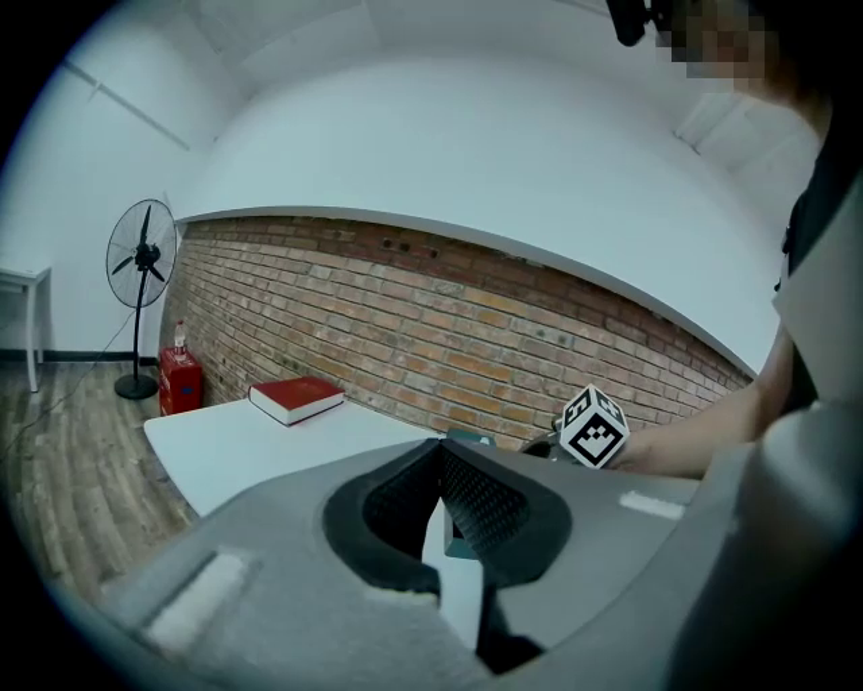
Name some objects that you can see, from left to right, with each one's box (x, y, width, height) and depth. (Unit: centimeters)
1. red hardcover book: [248, 377, 96, 48], 46.1 cm
2. black white marker cube: [560, 385, 70, 83], 19.3 cm

